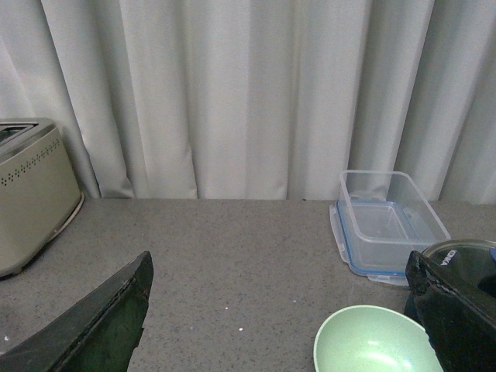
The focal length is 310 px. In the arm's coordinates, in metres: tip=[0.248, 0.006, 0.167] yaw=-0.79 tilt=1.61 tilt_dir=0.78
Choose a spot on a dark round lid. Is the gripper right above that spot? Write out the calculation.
Dark round lid: pixel (465, 260)
Spot straight below the gripper: below the picture
Offset right in the picture ≈ 0.249 m
Offset up in the picture ≈ 0.212 m
Picture right, in the arm's axes = (cos(yaw), sin(yaw)) = (cos(-0.79), sin(-0.79)) = (0.704, -0.710)
Picture up, in the arm's axes = (-sin(yaw), cos(yaw)) = (0.710, 0.704)
Move = offset right × picture right + offset up × picture up = 0.249 × (0.704, -0.710) + 0.212 × (0.710, 0.704) = (0.326, -0.028) m
Target = tip + move = (0.248, 0.006) + (0.326, -0.028) = (0.574, -0.022) m
Distance to move = √(0.326² + (-0.028)²) = 0.327 m
Lined up (within 0.02 m)? 0.327 ≥ 0.02, so no
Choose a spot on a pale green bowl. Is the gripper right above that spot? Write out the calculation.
Pale green bowl: pixel (376, 341)
Spot straight below the gripper: below the picture
Offset right in the picture ≈ 0.131 m
Offset up in the picture ≈ 0.152 m
Picture right, in the arm's axes = (cos(yaw), sin(yaw)) = (cos(-0.79), sin(-0.79)) = (0.704, -0.710)
Picture up, in the arm's axes = (-sin(yaw), cos(yaw)) = (0.710, 0.704)
Move = offset right × picture right + offset up × picture up = 0.131 × (0.704, -0.710) + 0.152 × (0.710, 0.704) = (0.200, 0.014) m
Target = tip + move = (0.248, 0.006) + (0.200, 0.014) = (0.448, 0.020) m
Distance to move = √(0.200² + 0.014²) = 0.200 m
Lined up (within 0.02 m)? 0.200 ≥ 0.02, so no
